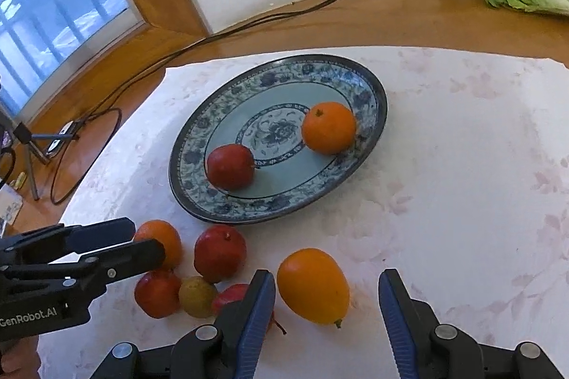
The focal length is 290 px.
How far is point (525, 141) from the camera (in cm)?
16.6
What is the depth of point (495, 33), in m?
0.260
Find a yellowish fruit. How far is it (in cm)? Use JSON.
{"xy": [197, 296], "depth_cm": 14.6}
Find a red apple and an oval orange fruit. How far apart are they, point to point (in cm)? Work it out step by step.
Red apple: at (231, 167), depth ≈ 17.6 cm
Oval orange fruit: at (314, 285), depth ≈ 12.8 cm
Gap across the image ≈ 8.1 cm
Depth gap = 17.6 - 12.8 = 4.8 cm
Straight-line distance = √(gap across the image² + depth gap²) = √(8.1² + 4.8²) = 9.4 cm
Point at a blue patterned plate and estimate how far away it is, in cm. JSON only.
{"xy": [371, 116], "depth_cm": 19.3}
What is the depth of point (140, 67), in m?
0.443
